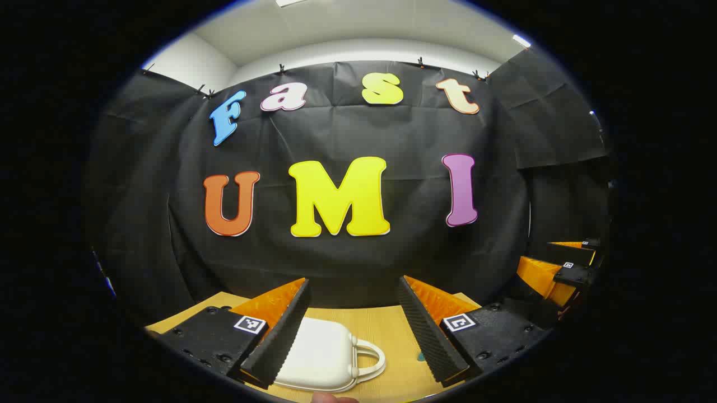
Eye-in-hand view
Point [455, 281] is further than the wooden counter near [392, 330] by how much in cm? Tell me briefly.
The front-to-back separation from the wooden counter near [392, 330] back to point [455, 281] is 18.2 centimeters.

How far away does point [401, 134] sit from the point where this was shot in cm? Tell me briefly.
From where the picture was taken, point [401, 134] is about 62.3 centimeters away.

How far from point [401, 134] is the wooden counter near [392, 330] in cm? Tell me briefly.
Between the wooden counter near [392, 330] and point [401, 134], the distance is 77.5 centimeters.

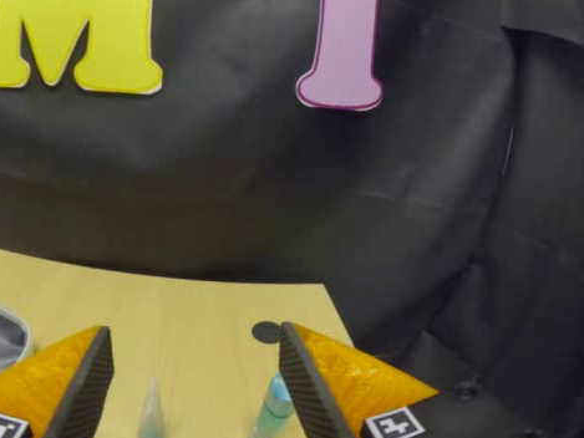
Point [248, 181] is further than the teal bottle near [270, 413] by how much in cm? Tell me briefly.
The front-to-back separation from the teal bottle near [270, 413] back to point [248, 181] is 32.0 centimeters.

How far away does point [351, 276] sit from the point where this was shot in cm? Tell me briefly.
From where the picture was taken, point [351, 276] is about 82.3 centimeters away.

How far from the teal bottle near [270, 413] is point [351, 276] in cm? Tell me briefly.
Between point [351, 276] and the teal bottle near [270, 413], the distance is 50.0 centimeters.

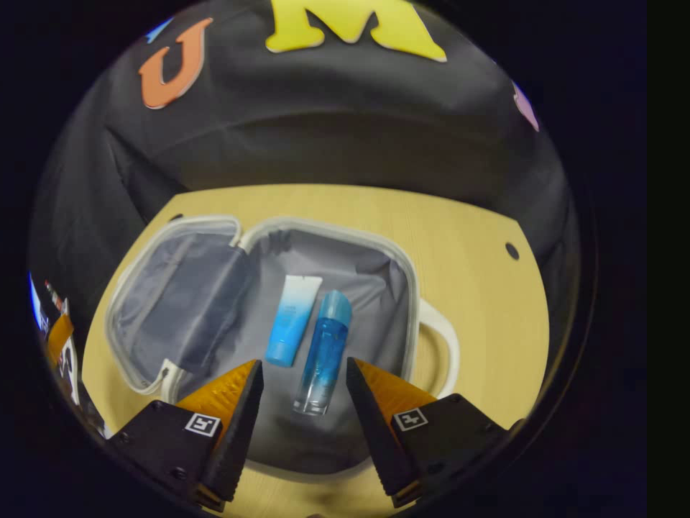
Point [277, 262] is further than point [456, 370] by how much in cm? Tell me briefly.
The front-to-back separation from point [456, 370] back to point [277, 262] is 9.8 centimeters.

How far away does point [491, 252] sit from the point where this was shot in cm? Tell me briefly.
From where the picture was taken, point [491, 252] is about 38.5 centimeters away.

How far from point [484, 311] is point [406, 396] in cm? Tell me briefly.
Between point [406, 396] and point [484, 311], the distance is 28.1 centimeters.

